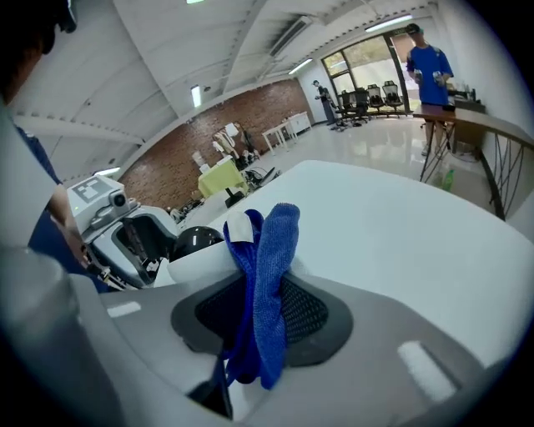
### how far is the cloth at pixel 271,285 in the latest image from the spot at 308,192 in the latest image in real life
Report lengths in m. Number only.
0.22

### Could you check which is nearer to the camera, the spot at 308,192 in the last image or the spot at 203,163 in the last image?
spot at 308,192 in the last image

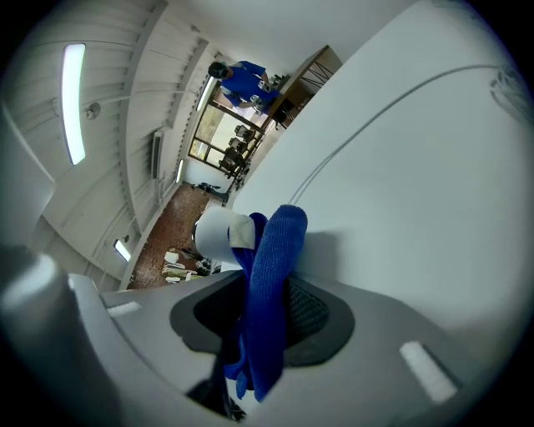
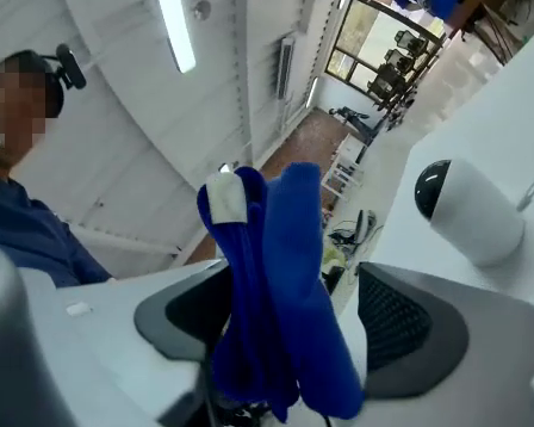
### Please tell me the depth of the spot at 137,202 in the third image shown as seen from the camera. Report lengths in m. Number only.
2.54

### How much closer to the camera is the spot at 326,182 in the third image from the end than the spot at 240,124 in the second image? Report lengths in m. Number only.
3.95

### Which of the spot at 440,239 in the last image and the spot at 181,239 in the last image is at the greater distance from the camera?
spot at 181,239 in the last image

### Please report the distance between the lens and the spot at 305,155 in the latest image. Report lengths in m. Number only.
4.80

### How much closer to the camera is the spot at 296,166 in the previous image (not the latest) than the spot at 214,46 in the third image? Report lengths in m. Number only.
1.47

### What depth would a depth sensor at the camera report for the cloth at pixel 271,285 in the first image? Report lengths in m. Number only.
0.09

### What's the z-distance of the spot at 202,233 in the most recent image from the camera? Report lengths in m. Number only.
4.81

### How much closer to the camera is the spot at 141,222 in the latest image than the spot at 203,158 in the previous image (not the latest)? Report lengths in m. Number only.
2.09

